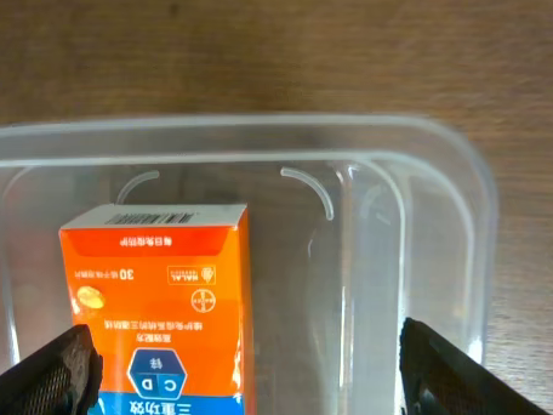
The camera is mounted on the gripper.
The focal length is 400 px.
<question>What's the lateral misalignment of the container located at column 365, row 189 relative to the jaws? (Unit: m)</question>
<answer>I'd say 0.059 m right.</answer>
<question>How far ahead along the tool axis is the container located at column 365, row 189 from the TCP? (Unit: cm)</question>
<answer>About 8.9 cm, forward only.</answer>
